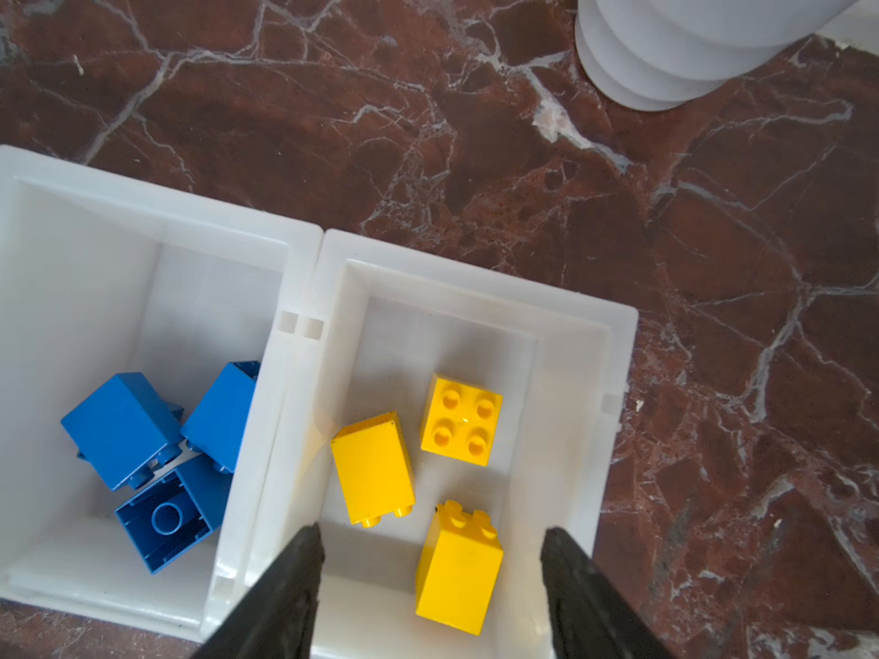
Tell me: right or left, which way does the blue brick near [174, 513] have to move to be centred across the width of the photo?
right
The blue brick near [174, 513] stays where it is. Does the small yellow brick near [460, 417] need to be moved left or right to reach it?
left
